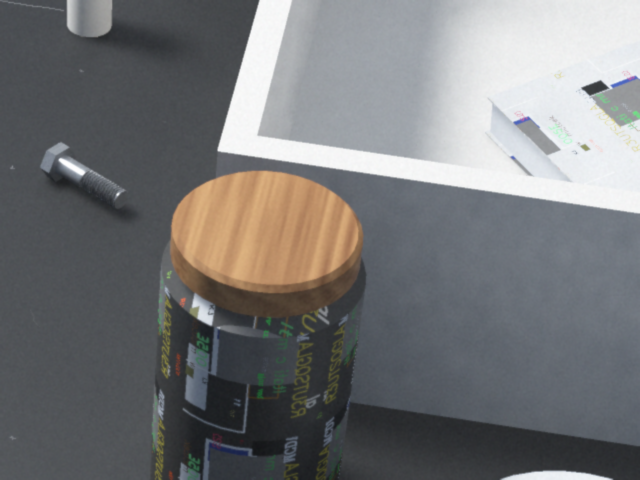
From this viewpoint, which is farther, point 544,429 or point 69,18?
point 69,18

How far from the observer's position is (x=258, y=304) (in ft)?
2.264

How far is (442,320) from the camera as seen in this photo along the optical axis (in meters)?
0.811

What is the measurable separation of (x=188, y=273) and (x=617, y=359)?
204 millimetres

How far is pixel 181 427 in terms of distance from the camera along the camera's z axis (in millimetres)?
737

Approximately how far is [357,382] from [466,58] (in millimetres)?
270

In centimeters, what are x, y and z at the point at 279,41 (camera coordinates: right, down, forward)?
(-1.7, -8.2, 83.5)

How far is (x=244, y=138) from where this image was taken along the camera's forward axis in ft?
2.560

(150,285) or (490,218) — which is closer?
(490,218)

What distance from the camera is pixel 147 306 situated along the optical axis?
0.881 metres

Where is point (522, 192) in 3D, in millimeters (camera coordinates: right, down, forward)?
(77, -18, 769)

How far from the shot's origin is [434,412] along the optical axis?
843mm

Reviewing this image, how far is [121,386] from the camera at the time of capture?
0.840 metres

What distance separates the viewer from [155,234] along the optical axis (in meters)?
0.920

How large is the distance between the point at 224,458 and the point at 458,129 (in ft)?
1.036

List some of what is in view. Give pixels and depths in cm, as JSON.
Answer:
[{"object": "bolt", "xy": [81, 176], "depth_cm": 93.0}]

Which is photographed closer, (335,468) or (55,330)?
(335,468)

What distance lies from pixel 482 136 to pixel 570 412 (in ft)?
0.678
